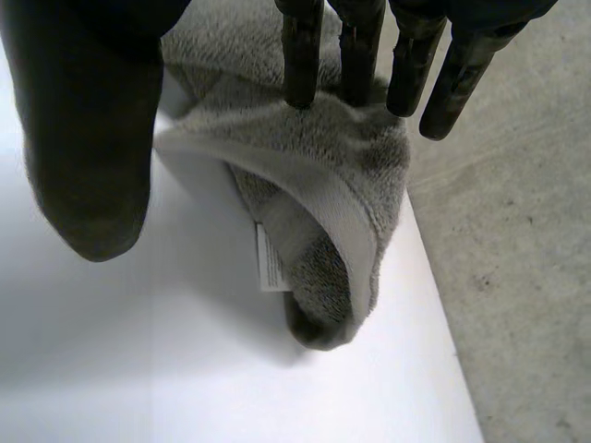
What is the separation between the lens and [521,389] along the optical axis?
51.7cm

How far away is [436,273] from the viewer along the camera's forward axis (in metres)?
0.628

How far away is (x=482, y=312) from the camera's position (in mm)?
572

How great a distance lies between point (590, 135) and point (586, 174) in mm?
64

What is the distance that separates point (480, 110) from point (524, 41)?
13.6cm

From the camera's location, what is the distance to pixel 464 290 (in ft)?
1.953

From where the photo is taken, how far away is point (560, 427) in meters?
0.482

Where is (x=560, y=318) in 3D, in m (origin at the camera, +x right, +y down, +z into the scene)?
(0.380, 0.142, 0.510)

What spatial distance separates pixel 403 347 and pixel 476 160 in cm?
38.3

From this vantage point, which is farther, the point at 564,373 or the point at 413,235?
the point at 413,235

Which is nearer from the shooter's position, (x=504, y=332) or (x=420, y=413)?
(x=420, y=413)

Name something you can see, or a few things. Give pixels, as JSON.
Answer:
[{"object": "white label", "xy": [270, 259]}]

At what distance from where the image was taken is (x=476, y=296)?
0.582 m

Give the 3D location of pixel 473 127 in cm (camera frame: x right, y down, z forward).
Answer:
(32.7, -16.4, 65.3)

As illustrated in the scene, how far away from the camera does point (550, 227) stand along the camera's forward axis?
54.5 cm

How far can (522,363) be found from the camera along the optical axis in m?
0.524

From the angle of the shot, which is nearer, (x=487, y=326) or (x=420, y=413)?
(x=420, y=413)

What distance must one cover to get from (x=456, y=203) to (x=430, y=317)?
0.214 metres
